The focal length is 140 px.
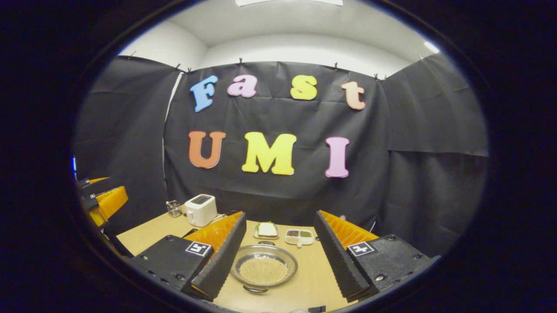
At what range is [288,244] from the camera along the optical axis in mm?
625

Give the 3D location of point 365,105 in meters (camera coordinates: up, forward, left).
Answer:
(0.505, 0.901, -0.697)

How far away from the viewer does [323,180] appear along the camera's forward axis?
3.037 feet

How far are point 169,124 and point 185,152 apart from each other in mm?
344

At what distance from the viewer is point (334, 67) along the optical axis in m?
0.929

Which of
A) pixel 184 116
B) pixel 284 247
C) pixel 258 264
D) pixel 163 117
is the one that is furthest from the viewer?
pixel 184 116

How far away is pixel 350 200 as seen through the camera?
904 millimetres

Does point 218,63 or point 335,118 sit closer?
point 335,118

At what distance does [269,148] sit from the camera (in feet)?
3.196

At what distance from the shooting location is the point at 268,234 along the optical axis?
0.659 meters

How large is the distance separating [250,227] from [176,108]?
4.114ft

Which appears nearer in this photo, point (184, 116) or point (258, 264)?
point (258, 264)

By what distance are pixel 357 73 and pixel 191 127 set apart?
1.555m

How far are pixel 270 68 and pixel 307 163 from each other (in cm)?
96.8

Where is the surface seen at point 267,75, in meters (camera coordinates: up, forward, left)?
(0.803, 0.976, 0.096)

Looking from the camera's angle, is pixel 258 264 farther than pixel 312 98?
No

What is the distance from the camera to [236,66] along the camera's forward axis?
3.205 feet

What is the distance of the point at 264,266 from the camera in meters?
0.437

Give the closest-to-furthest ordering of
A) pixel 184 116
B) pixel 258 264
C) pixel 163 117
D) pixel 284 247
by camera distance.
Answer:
pixel 258 264
pixel 284 247
pixel 163 117
pixel 184 116

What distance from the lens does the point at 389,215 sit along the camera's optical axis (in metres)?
0.708

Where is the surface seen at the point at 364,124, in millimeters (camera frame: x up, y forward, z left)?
(301, 884, -643)

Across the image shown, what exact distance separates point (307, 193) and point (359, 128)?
0.656m

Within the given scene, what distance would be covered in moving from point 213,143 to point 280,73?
0.849m
